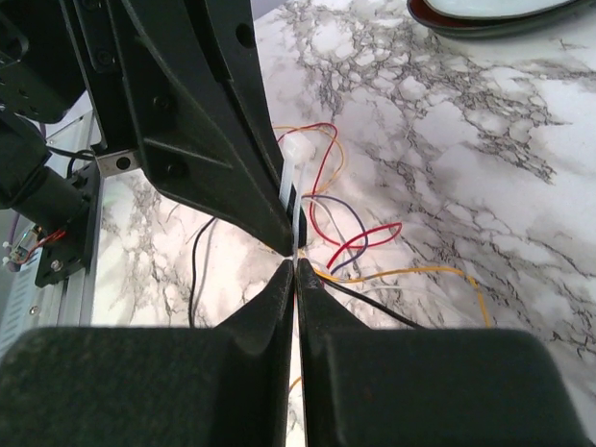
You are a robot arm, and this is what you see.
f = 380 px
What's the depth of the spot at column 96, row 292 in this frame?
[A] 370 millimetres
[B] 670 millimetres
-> A
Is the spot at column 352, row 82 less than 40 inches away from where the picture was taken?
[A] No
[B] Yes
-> B
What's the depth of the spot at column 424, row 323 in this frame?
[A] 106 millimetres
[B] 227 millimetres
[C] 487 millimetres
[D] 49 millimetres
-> B
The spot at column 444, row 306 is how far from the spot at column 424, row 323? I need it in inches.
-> 0.6 inches
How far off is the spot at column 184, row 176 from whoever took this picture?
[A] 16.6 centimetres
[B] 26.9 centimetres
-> A
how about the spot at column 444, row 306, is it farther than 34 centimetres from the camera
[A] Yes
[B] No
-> B
